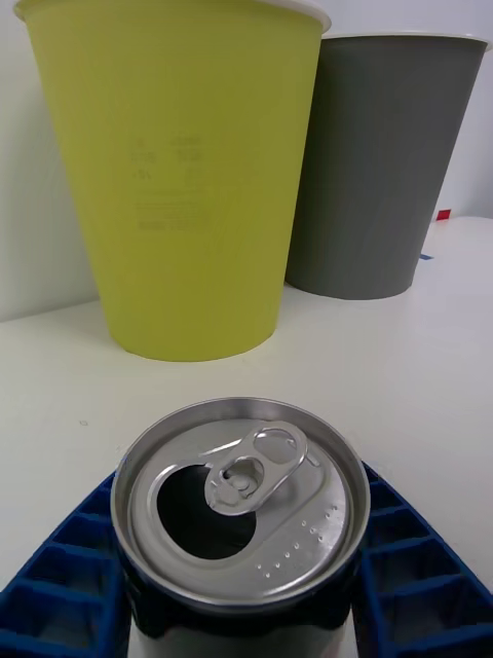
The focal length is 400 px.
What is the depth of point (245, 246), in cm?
28.5
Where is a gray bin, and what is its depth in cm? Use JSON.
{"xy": [382, 134], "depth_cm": 34.6}
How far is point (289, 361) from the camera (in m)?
0.323
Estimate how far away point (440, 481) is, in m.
0.214
